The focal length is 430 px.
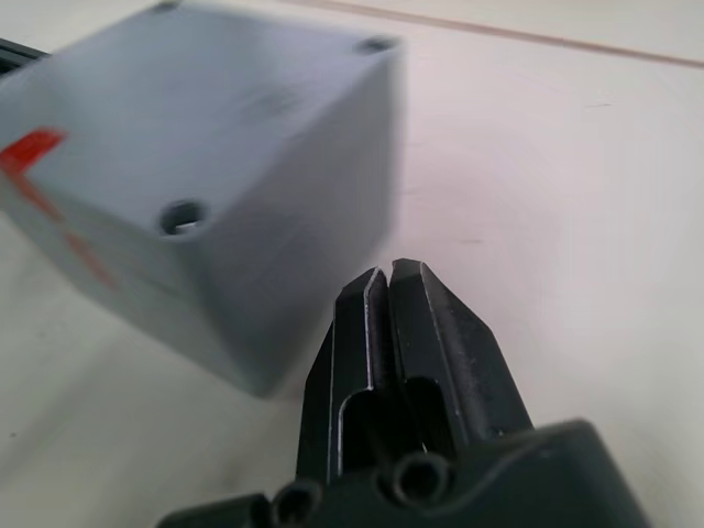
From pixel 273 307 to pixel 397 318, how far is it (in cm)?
2.6

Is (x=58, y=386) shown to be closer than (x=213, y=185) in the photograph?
No

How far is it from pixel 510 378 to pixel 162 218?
57 mm

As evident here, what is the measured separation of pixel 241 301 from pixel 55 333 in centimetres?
7.3

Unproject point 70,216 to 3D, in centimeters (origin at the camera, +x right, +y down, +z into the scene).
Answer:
(-5.2, -0.8, 7.8)

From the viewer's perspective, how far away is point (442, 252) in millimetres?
119

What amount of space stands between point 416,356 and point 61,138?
7.6 cm

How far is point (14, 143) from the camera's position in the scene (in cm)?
8.0

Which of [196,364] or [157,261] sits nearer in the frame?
[157,261]

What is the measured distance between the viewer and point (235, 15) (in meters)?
0.107

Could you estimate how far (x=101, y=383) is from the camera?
0.107 m

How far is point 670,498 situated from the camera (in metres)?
0.089

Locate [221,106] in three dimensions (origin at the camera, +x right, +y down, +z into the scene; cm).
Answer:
(-2.5, -2.9, 8.1)

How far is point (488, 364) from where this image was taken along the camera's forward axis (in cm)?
6.4

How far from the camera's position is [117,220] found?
0.220 ft

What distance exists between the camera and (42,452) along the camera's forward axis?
0.323 ft

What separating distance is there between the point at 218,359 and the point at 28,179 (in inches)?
1.92

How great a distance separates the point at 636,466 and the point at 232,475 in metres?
0.087

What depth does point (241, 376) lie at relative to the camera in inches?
3.77

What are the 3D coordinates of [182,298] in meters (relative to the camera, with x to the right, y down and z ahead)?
(-0.030, 0.007, 0.075)
